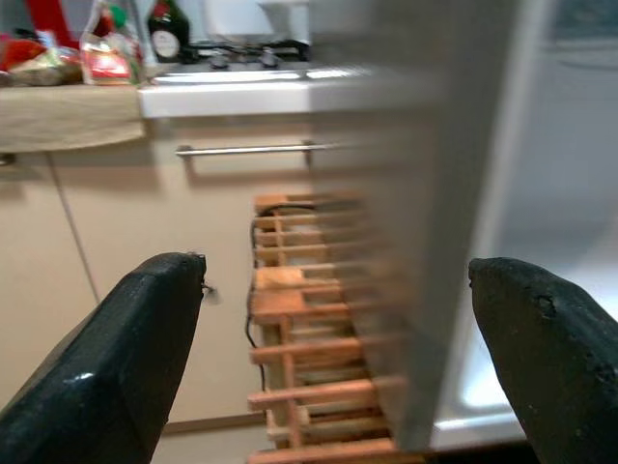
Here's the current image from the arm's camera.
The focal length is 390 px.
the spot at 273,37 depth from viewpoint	86.0 centimeters
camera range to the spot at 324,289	39.0 centimeters
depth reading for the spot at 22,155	54.2 centimeters
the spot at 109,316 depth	6.5 centimeters
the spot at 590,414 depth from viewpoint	6.0 centimeters
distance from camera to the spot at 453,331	19.0 centimeters
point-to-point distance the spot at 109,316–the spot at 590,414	7.8 centimeters
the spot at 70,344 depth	6.1 centimeters
